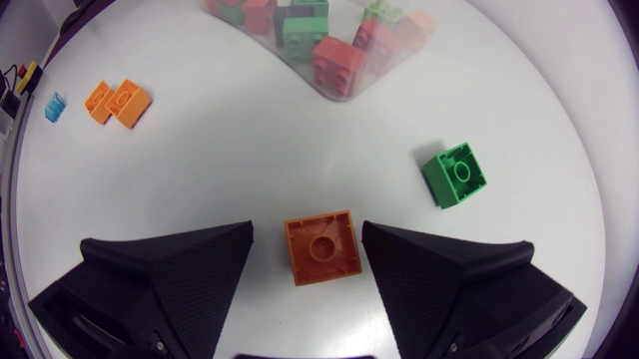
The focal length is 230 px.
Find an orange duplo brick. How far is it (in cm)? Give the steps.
Position in the image: (320, 234)
Edges: (289, 254), (354, 241)
Span in pixels = sqrt((354 - 289)**2 + (254 - 241)**2) = 66 px
Physical span ~ 3.1 cm
Depth = focal length * physical span / span in pixels = 230 * 3.1 / 66 = 10.8 cm
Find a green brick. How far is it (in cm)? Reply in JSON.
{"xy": [451, 171], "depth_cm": 11.9}
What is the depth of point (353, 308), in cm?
10.8
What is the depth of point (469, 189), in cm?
11.8
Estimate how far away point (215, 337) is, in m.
0.065
